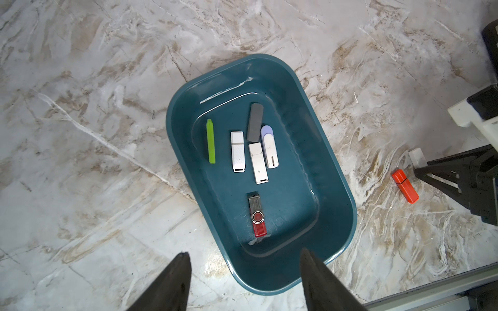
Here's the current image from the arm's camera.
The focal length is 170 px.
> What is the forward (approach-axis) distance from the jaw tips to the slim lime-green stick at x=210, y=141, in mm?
About 159 mm
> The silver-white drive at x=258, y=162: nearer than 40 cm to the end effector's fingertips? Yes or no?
Yes
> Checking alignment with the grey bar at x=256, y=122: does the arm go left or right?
Right
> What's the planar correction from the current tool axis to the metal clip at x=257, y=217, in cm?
Right by 1.5 cm, then down by 9.2 cm
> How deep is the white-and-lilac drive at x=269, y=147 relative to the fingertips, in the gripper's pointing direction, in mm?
About 174 mm
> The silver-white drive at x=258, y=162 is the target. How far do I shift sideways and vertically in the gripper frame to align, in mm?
Right by 17 mm, then down by 30 mm
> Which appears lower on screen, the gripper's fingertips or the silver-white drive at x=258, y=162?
The gripper's fingertips
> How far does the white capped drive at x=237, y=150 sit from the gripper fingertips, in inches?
About 6.6 in
